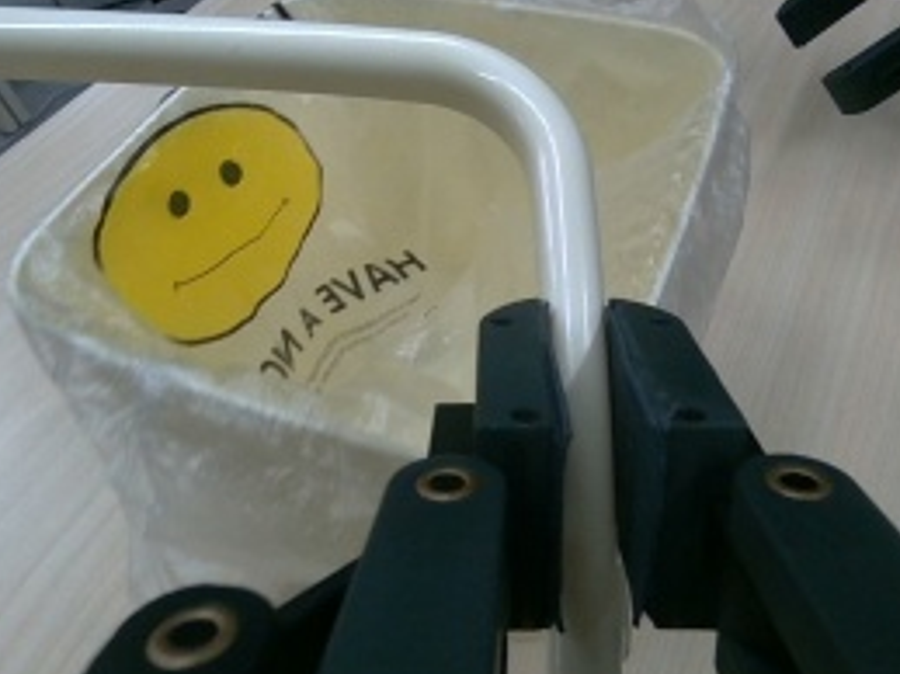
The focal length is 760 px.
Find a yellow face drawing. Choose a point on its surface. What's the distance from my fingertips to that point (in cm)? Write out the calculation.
Where the fingertips would meet: at (578, 359), depth: about 11.4 cm
Yellow face drawing: at (210, 213), depth: about 23.6 cm
Forward = object depth - fingertip depth = 23.6 - 11.4 = 12.2 cm
Right of the fingertips: about -10.5 cm
Down from the fingertips: about -3.8 cm
Straight-line distance = sqrt(forward^2 + right^2 + down^2) = sqrt(12.2^2 + (-10.5)^2 + (-3.8)^2) = 16.5 cm
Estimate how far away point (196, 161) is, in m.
0.231
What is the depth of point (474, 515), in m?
0.066
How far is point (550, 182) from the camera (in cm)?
11.8
